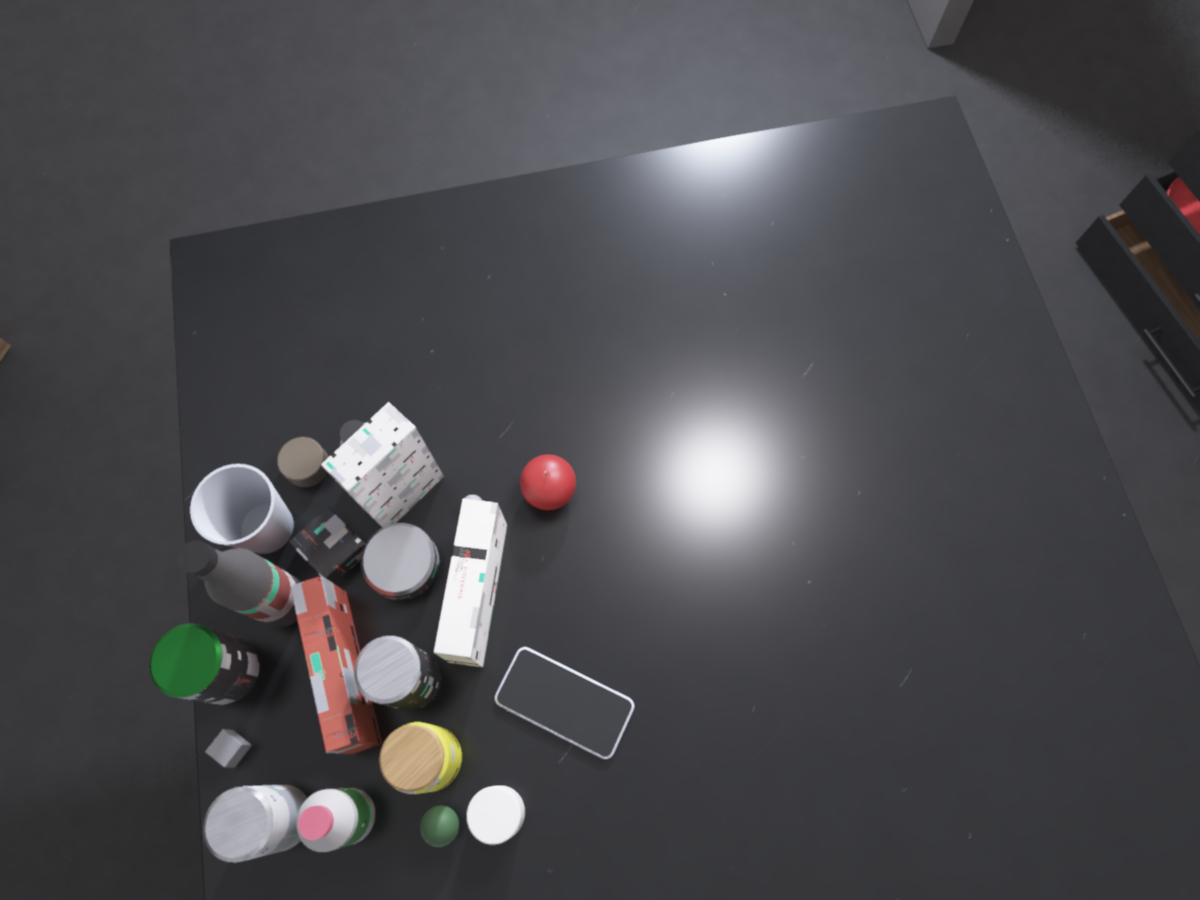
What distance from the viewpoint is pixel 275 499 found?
0.973m

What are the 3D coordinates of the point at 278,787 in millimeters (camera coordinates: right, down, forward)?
(-331, 348, 916)

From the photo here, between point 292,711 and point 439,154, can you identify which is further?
point 439,154

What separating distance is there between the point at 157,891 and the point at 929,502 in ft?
4.707

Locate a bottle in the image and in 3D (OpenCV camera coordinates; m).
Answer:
(335, 819), at (-0.256, 0.357, 0.859)

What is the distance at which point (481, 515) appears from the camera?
0.965 metres

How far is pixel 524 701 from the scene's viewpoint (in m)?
0.983

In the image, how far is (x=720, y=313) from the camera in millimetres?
1150

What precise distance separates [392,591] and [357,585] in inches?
2.47

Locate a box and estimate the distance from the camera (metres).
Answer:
(385,466), 0.932 metres

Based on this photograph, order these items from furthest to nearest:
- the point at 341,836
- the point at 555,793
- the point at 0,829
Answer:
1. the point at 0,829
2. the point at 555,793
3. the point at 341,836

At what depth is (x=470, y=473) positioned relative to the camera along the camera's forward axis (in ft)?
3.548

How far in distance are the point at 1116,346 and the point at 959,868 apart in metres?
1.339

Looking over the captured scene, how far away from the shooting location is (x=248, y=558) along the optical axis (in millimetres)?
892

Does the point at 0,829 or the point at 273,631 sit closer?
the point at 273,631

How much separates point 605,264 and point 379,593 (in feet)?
1.675

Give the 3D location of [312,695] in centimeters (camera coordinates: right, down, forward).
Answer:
(-32.2, 27.5, 99.6)

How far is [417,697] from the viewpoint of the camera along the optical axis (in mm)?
923

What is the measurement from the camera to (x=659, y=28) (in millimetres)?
2163
